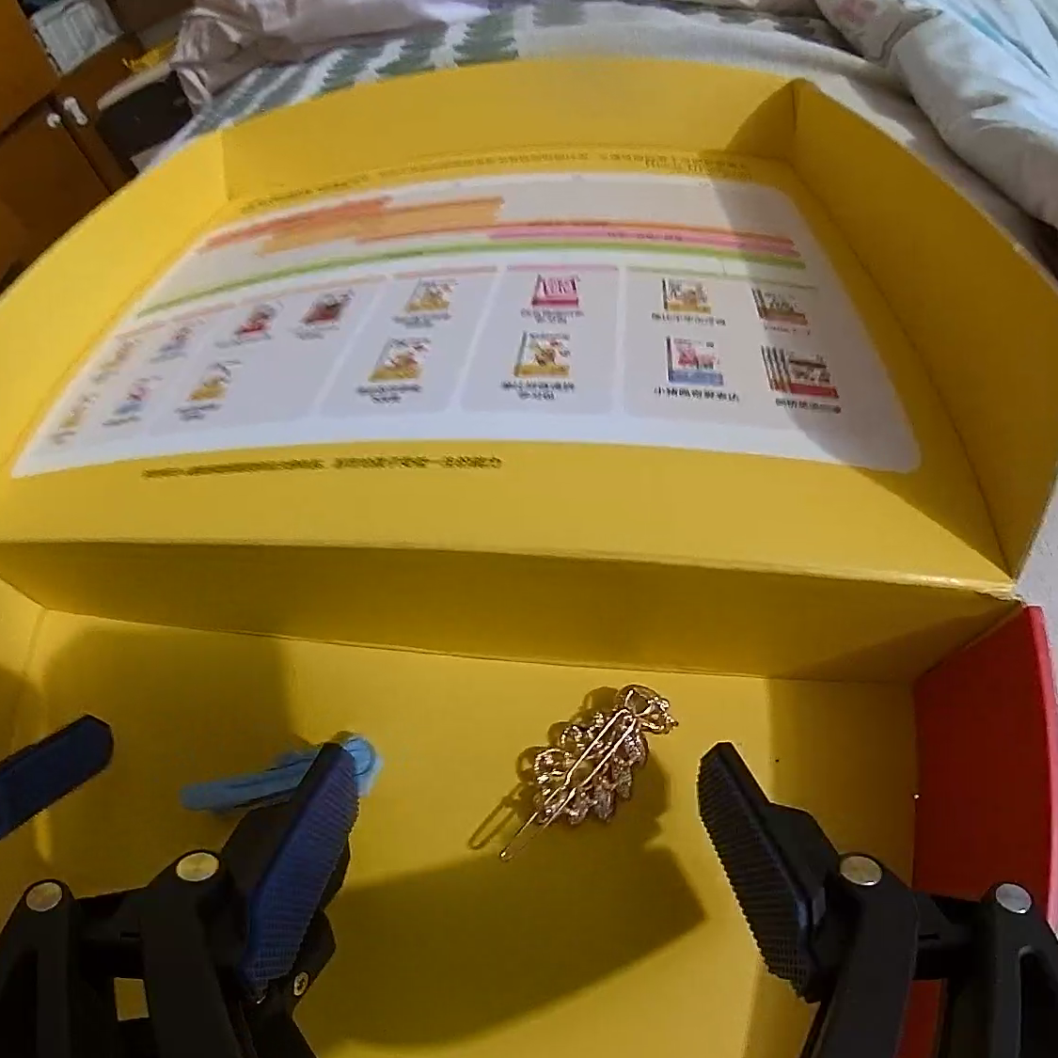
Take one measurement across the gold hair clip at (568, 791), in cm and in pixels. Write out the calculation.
Real size ~ 5.0 cm
Opposite edges: (518, 852), (653, 691)
Apparent size = sqrt((653 - 518)**2 + (852 - 691)**2) = 210 px
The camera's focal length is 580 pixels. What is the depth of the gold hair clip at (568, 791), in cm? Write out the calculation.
Depth = focal length * real size / apparent size = 580 * 5.0 / 210 = 13.8 cm
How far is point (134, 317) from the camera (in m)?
0.189
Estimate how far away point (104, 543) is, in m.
0.124
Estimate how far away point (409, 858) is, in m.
0.132
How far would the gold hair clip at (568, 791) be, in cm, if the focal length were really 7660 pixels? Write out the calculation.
Depth = focal length * real size / apparent size = 7660 * 5.0 / 210 = 182.4 cm
